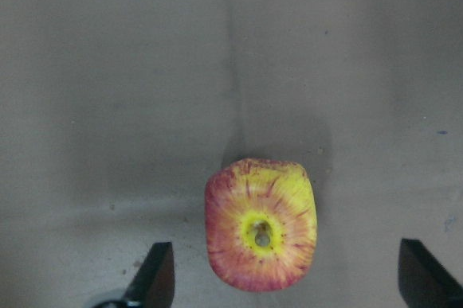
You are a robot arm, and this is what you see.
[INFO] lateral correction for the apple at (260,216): left
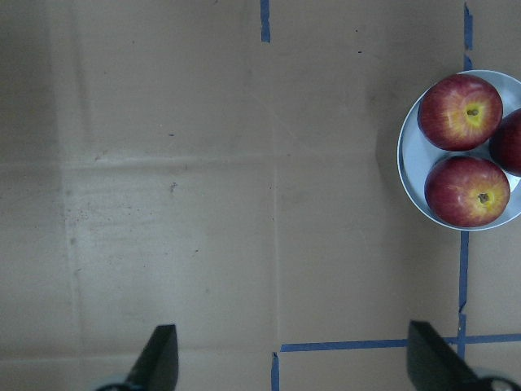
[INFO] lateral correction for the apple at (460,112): right
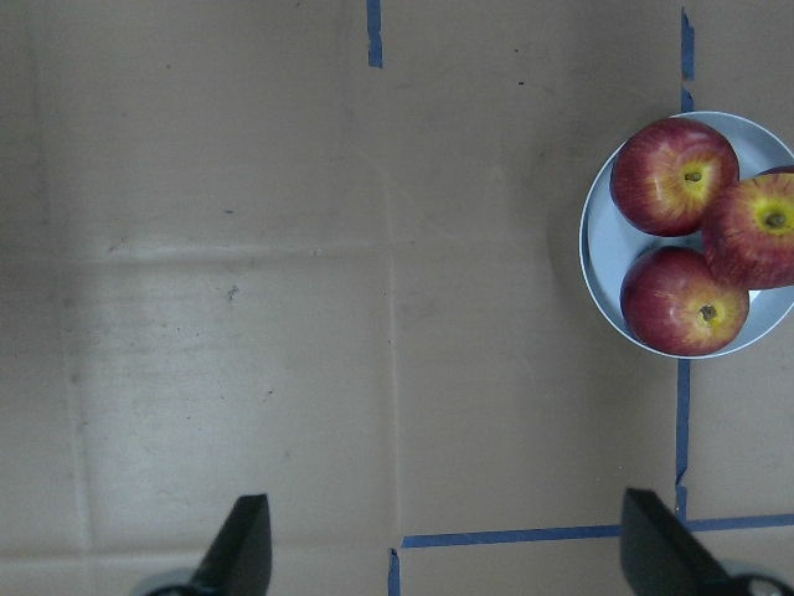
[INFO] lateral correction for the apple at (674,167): right
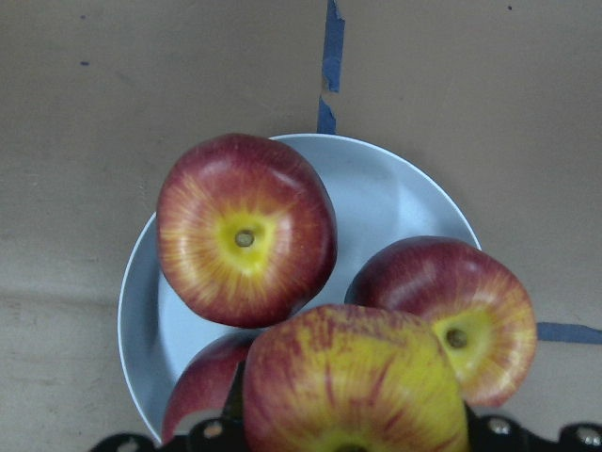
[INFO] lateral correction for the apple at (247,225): left
